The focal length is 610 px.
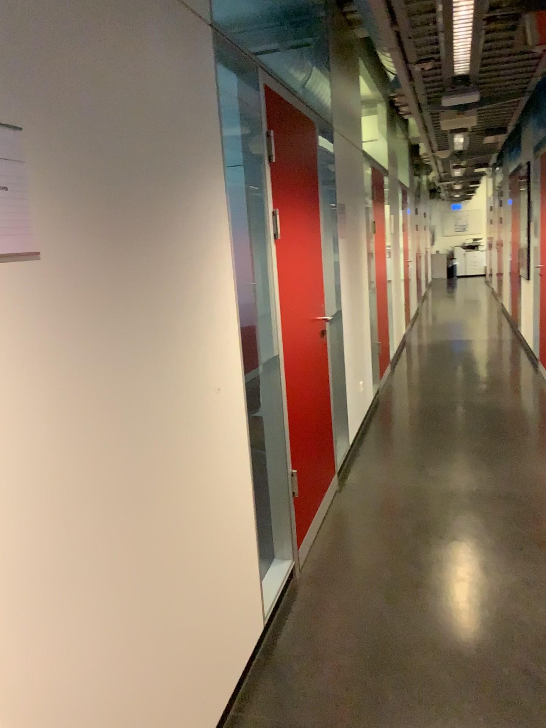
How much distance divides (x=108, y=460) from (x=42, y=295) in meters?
0.40

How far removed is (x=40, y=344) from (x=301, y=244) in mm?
2073

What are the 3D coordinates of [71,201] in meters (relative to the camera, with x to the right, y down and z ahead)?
(-0.39, -0.30, 1.18)

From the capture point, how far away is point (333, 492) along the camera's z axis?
3.56m

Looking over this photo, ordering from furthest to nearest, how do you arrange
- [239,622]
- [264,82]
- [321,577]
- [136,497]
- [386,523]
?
1. [386,523]
2. [321,577]
3. [264,82]
4. [239,622]
5. [136,497]

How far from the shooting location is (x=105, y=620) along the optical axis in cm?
126

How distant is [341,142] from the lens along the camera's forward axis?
402cm

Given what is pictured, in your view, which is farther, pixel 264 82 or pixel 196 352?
pixel 264 82

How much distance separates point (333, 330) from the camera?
12.1 ft

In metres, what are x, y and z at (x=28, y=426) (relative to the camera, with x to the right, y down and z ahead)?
(-0.42, 0.12, 1.05)

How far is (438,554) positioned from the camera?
281 cm

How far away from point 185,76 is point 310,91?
2.15 m

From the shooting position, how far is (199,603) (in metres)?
1.74

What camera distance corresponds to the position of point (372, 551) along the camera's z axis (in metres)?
2.88

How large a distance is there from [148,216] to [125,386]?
0.43m

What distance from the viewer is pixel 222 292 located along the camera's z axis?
6.51 ft

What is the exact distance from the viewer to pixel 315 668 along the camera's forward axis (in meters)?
2.12

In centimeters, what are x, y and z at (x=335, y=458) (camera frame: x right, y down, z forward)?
(40, 63, 376)

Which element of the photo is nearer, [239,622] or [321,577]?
[239,622]

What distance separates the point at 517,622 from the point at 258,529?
1.05 meters

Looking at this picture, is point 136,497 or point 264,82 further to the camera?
point 264,82

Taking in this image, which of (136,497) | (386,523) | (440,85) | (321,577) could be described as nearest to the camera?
(136,497)

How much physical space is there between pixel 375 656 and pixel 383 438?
2453mm
